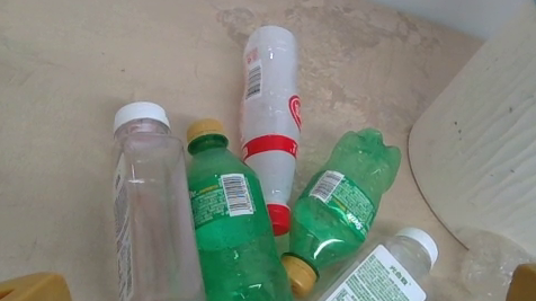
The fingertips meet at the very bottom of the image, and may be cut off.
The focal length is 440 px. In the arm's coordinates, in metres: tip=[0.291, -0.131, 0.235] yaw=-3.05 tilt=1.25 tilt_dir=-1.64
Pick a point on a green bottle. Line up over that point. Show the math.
Green bottle: pixel (228, 238)
Going straight down, the gripper lands: below the picture
Error right in the picture ≈ 0.036 m
Error up in the picture ≈ 0.102 m
Picture right, in the arm's axes = (cos(yaw), sin(yaw)) = (cos(-3.05), sin(-3.05)) = (-0.996, -0.091)
Picture up, in the arm's axes = (-sin(yaw), cos(yaw)) = (0.091, -0.996)
Move = error right × picture right + error up × picture up = 0.036 × (-0.996, -0.091) + 0.102 × (0.091, -0.996) = (-0.027, -0.105) m
Target = tip + move = (0.291, -0.131) + (-0.027, -0.105) = (0.264, -0.236) m
Length of the move = √((-0.027)² + (-0.105)²) = 0.108 m
Lined up before the move (within 0.02 m)? 0.108 ≥ 0.02, so no
